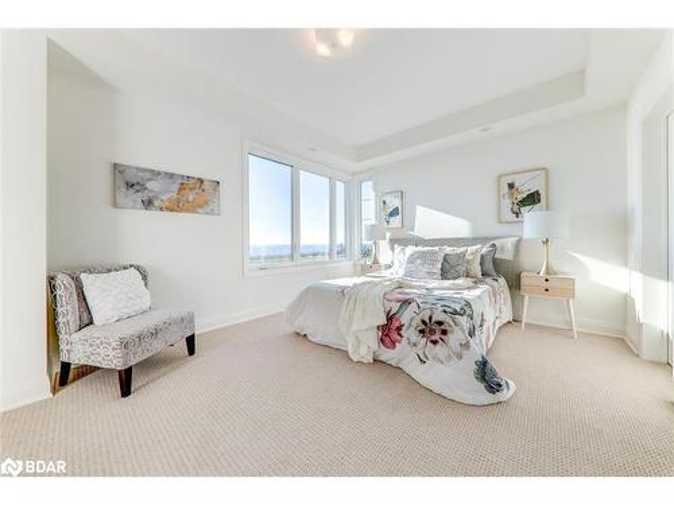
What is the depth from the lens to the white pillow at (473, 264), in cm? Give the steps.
Edges: (474, 245), (473, 278)
Actual span across the view ≈ 38.2 cm
Span in the image = sqrt((474 - 473)^2 + (278 - 245)^2) = 33 px
Focal length ≈ 270 px
Depth = focal length * actual span / span in the image = 270 * 38.2 / 33 = 312.5 cm
